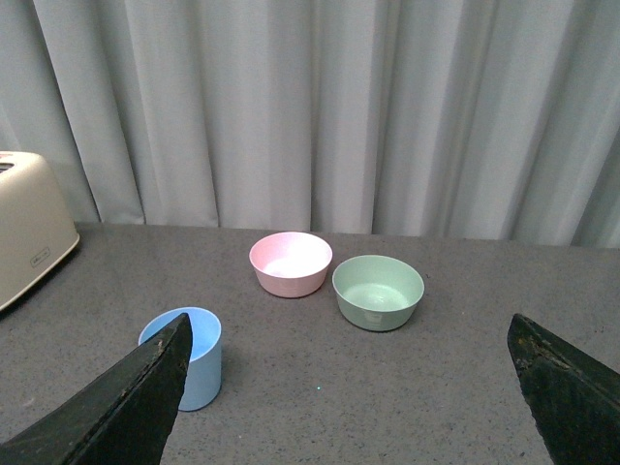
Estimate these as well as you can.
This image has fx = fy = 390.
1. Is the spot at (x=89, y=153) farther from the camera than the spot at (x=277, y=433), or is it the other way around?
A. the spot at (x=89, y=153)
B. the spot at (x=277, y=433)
A
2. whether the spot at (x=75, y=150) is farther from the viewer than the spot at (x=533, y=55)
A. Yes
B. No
A
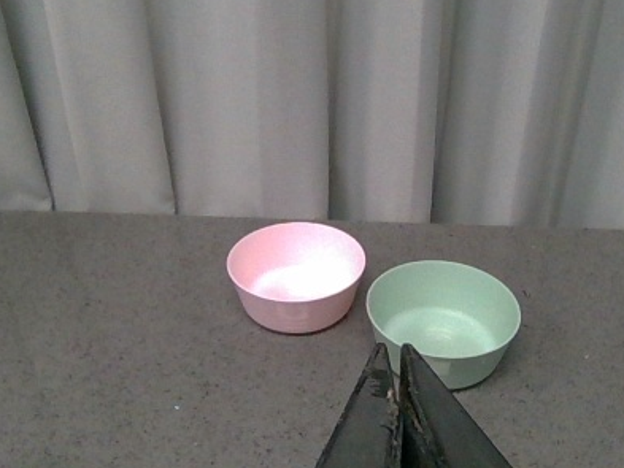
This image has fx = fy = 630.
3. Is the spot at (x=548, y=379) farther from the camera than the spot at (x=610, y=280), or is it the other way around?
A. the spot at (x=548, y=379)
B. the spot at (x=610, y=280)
B
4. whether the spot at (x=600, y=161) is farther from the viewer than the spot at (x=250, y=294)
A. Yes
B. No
A
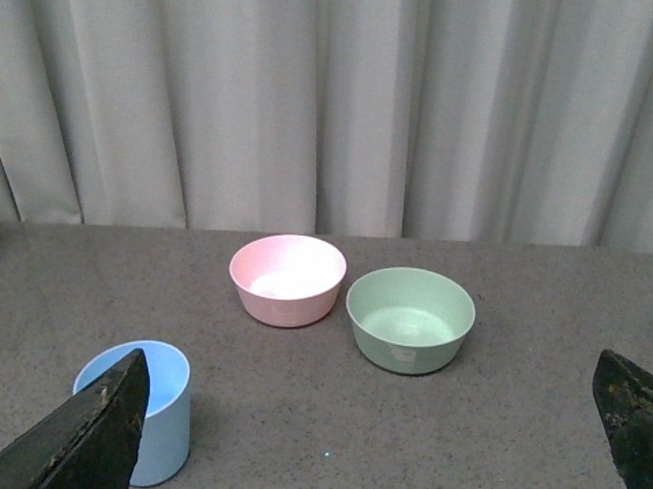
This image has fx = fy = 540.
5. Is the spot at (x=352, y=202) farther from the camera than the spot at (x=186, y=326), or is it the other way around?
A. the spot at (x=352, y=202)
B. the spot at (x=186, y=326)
A
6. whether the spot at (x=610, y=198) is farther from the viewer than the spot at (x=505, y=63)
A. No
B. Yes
B
